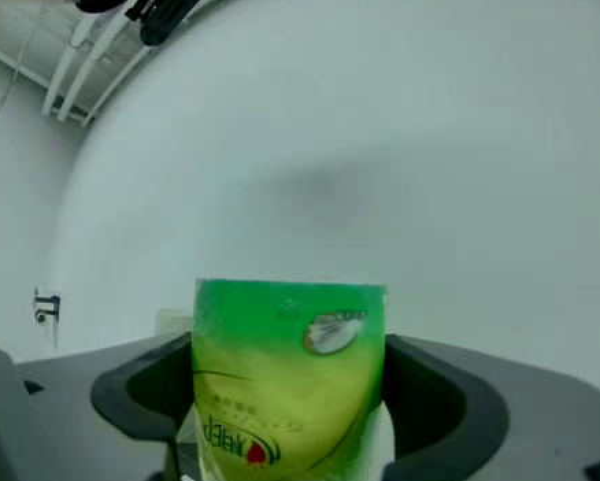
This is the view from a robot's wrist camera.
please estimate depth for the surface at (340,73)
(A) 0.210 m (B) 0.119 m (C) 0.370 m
A
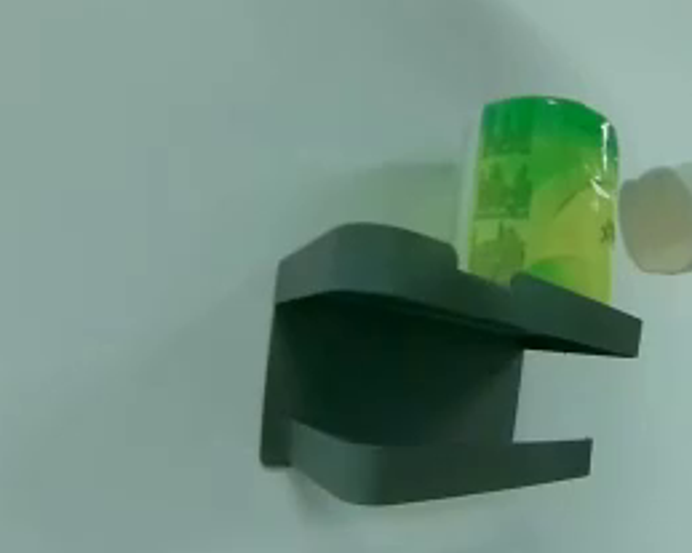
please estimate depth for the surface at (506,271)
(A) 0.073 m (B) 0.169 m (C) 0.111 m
B
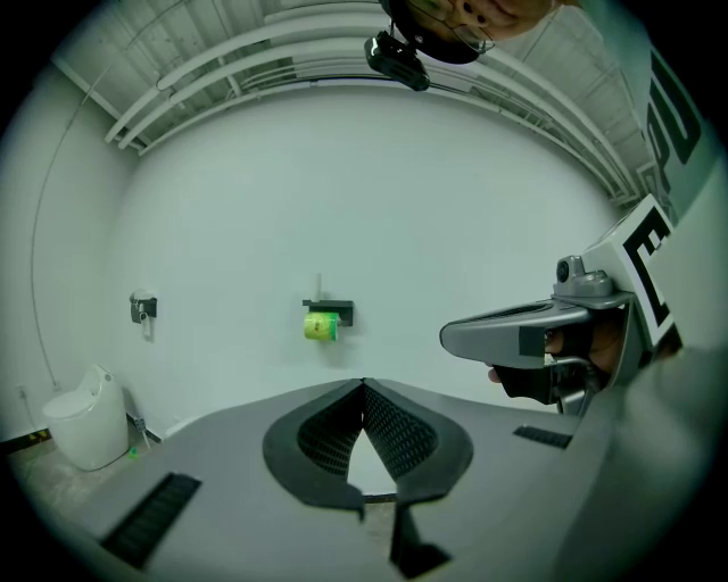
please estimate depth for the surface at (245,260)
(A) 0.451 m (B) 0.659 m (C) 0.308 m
B
